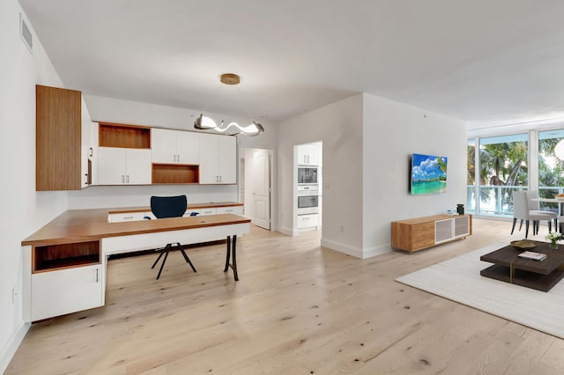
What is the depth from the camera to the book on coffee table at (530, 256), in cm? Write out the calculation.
Opposite edges: (519, 253), (546, 258)
Real size parallel to the image plane ≈ 32.2 cm
Apparent size = sqrt((546 - 519)^2 + (258 - 253)^2) = 27 px
Focal length ≈ 260 px
Depth = focal length * real size / apparent size = 260 * 32.2 / 27 = 310.1 cm
